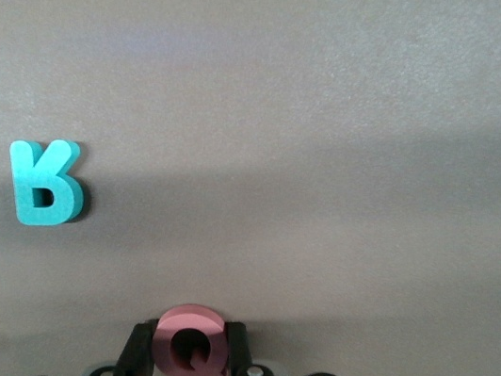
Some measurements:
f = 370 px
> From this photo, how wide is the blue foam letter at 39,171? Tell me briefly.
The breadth of the blue foam letter at 39,171 is about 2.3 centimetres.
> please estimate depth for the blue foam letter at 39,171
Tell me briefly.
The distance between the lens and the blue foam letter at 39,171 is 14.2 centimetres.
